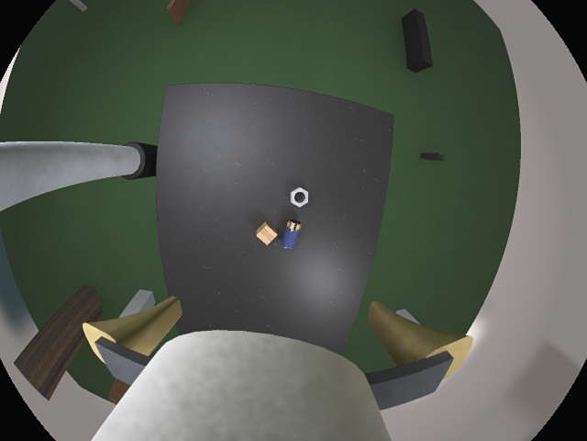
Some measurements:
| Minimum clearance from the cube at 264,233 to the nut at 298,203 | 7.1 cm |
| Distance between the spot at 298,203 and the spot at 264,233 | 10.0 cm |
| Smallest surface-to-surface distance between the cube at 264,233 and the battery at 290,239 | 1.8 cm |
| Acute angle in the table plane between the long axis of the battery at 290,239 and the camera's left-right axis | 74° |
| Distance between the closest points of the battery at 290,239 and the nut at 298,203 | 3.5 cm |
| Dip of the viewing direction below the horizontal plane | 72° |
